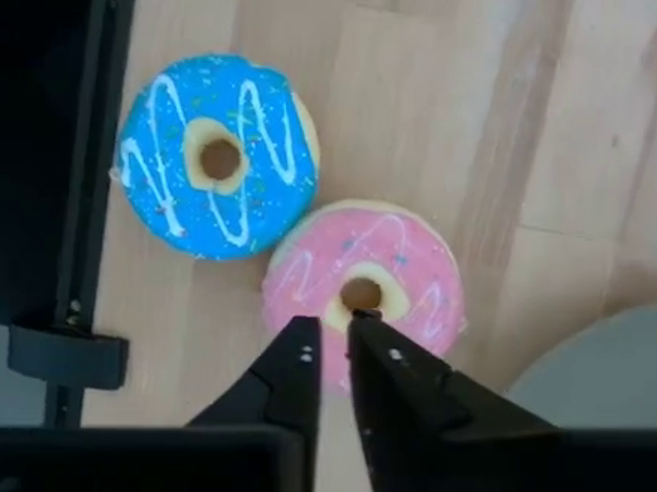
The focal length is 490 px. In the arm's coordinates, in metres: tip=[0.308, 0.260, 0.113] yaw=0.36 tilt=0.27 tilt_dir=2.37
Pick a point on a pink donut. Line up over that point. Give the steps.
Pink donut: pixel (365, 241)
Going straight down, the gripper lands at: (337, 266)
Offset right in the picture ≈ 0.011 m
Offset up in the picture ≈ 0.011 m
Picture right, in the arm's axes = (cos(yaw), sin(yaw)) = (cos(0.36), sin(0.36)) = (0.936, 0.352)
Picture up, in the arm's axes = (-sin(yaw), cos(yaw)) = (-0.352, 0.936)
Move = offset right × picture right + offset up × picture up = 0.011 × (0.936, 0.352) + 0.011 × (-0.352, 0.936) = (0.006, 0.014) m
Target = tip + move = (0.308, 0.260) + (0.006, 0.014) = (0.314, 0.274) m
Distance to move = √(0.006² + 0.014²) = 0.015 m
Lined up to begin with (within 0.02 m)? 0.015 < 0.02, so yes
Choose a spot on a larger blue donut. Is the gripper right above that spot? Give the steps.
Larger blue donut: pixel (216, 97)
Going straight down, the gripper lands at: (337, 266)
Offset right in the picture ≈ -0.047 m
Offset up in the picture ≈ 0.066 m
Picture right, in the arm's axes = (cos(yaw), sin(yaw)) = (cos(0.36), sin(0.36)) = (0.936, 0.352)
Picture up, in the arm's axes = (-sin(yaw), cos(yaw)) = (-0.352, 0.936)
Move = offset right × picture right + offset up × picture up = -0.047 × (0.936, 0.352) + 0.066 × (-0.352, 0.936) = (-0.067, 0.045) m
Target = tip + move = (0.308, 0.260) + (-0.067, 0.045) = (0.241, 0.305) m
Distance to move = √((-0.067)² + 0.045²) = 0.081 m
Lined up (within 0.02 m)? 0.081 ≥ 0.02, so no
